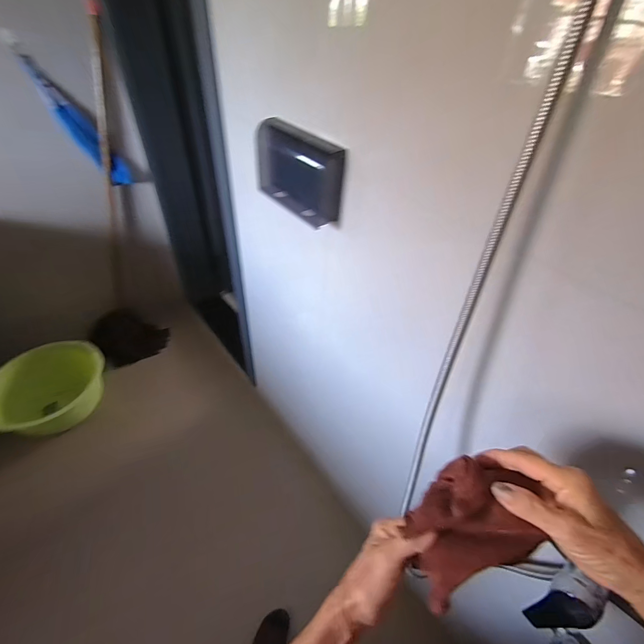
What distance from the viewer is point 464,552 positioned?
29.7 cm

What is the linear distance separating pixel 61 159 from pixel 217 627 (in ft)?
6.26

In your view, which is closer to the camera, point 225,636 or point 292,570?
point 225,636

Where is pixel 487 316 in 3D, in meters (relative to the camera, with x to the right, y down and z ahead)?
(0.222, -0.007, 0.439)

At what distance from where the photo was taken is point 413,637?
2.757 ft

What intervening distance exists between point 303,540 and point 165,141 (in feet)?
5.81

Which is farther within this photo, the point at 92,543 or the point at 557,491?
the point at 92,543

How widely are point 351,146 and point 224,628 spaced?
149.7cm

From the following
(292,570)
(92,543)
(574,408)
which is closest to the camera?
(574,408)

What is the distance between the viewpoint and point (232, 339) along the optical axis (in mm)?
1851

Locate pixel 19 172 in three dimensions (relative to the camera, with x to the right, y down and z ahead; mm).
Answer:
(-1265, -626, 1374)

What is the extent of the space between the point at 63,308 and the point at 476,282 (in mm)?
2077

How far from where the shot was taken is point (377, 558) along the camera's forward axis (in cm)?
30.4

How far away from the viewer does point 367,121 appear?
78.5 cm

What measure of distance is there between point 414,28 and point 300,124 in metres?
0.29

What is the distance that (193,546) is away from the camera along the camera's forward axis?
3.613ft

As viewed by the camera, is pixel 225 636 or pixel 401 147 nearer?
pixel 401 147

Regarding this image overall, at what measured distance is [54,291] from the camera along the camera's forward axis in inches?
65.68

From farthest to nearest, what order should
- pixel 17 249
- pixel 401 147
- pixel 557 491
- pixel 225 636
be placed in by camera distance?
pixel 17 249, pixel 225 636, pixel 401 147, pixel 557 491

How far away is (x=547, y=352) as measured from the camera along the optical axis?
403 millimetres

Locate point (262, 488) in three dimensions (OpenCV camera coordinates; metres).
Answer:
(-0.253, 0.713, 1.403)

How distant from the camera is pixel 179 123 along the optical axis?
133.8cm

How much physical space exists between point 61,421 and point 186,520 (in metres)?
0.69
